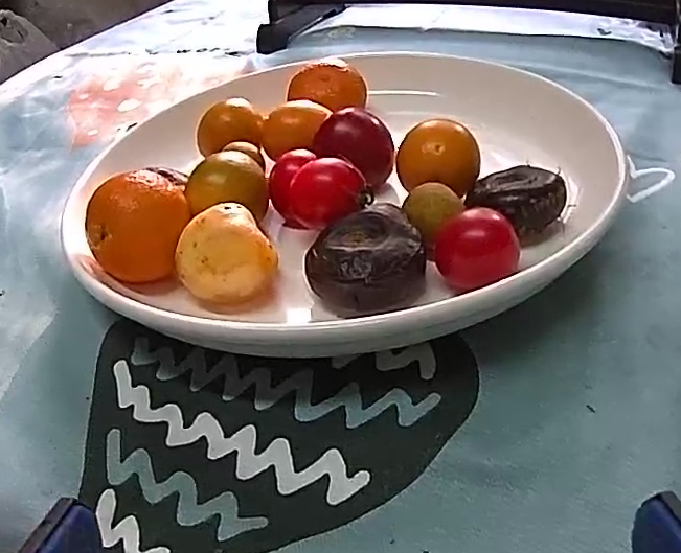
Q: Need depth of pixel (69, 290) from the camera.
A: Around 28.4 centimeters.
Q: Can you tell how far pixel (406, 32) is from the camera?
A: Around 51.5 centimeters.
Q: In this picture, how far from the camera is pixel (426, 234)?
A: Around 24.5 centimeters.
Q: Report the depth value at pixel (36, 323).
A: Around 26.9 centimeters.
